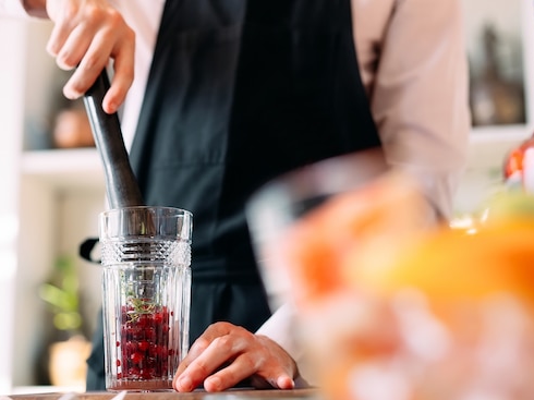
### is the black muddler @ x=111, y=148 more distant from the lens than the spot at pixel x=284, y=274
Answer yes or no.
yes

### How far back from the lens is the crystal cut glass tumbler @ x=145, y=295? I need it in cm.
Looks like 100.0 cm.

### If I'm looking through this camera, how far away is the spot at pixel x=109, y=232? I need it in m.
It's about 0.987 m away.

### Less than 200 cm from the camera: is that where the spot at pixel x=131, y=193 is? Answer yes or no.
yes

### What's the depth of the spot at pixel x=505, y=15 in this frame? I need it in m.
The camera is 1.952 m from the spot at pixel x=505, y=15.

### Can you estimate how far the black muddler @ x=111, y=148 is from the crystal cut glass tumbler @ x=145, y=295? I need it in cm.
~13.2 cm

